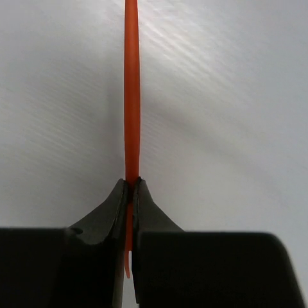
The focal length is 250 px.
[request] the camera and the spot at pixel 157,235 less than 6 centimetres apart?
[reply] yes
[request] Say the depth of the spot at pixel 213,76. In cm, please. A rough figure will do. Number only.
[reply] 17
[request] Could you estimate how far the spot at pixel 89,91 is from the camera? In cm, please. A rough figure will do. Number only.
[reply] 17
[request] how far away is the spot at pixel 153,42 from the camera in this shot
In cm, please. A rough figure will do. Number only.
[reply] 16
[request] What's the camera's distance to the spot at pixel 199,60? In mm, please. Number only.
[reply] 167
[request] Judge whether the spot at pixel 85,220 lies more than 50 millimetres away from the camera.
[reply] yes
